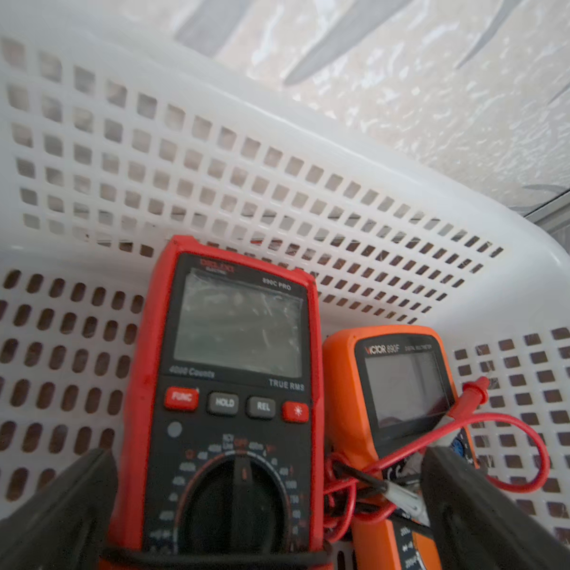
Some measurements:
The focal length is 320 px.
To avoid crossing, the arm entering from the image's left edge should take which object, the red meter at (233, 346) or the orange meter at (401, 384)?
the red meter

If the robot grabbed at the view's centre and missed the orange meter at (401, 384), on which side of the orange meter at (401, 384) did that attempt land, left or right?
left

